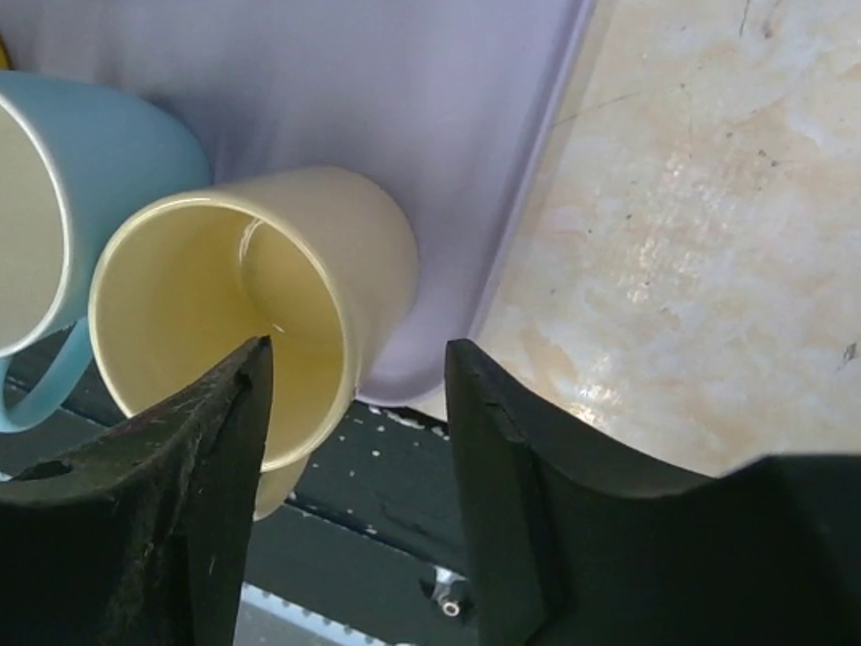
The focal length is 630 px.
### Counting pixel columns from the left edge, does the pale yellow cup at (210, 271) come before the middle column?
yes

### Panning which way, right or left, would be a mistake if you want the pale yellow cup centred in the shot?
right

